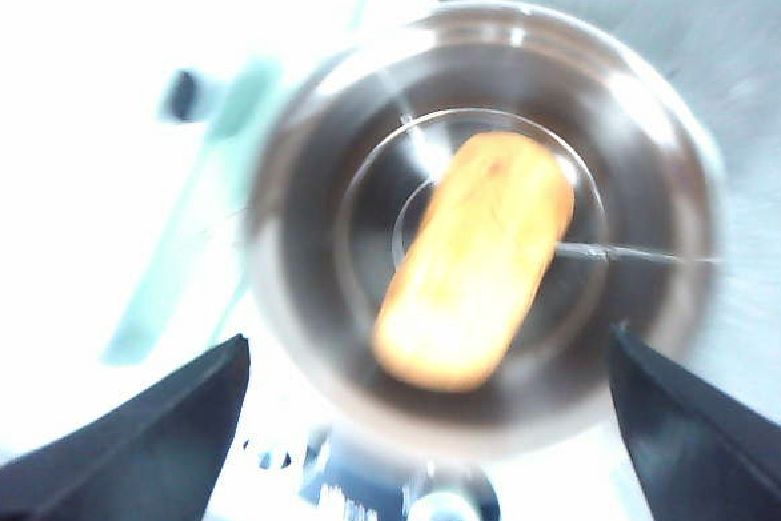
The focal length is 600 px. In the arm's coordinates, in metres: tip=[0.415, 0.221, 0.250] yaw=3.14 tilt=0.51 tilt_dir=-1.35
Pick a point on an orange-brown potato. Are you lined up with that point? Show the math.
Orange-brown potato: at (476, 257)
Where the gripper would land: (456, 324)
Gap right in the picture: about 0.006 m
Gap up in the picture: about 0.022 m
Picture right, in the arm's axes = (cos(yaw), sin(yaw)) = (cos(3.14), sin(3.14)) = (-1.000, 0.002)
Picture up, in the arm's axes = (-sin(yaw), cos(yaw)) = (-0.002, -1.000)
Move = gap right * picture right + gap up * picture up = 0.006 * (-1.000, 0.002) + 0.022 * (-0.002, -1.000) = (-0.006, -0.022) m
New position = tip + move = (0.415, 0.221) + (-0.006, -0.022) = (0.409, 0.199) m
Length of the move = sqrt((-0.006)^2 + (-0.022)^2) = 0.023 m
Lined up (within 0.02 m)? 0.023 >= 0.02, so no
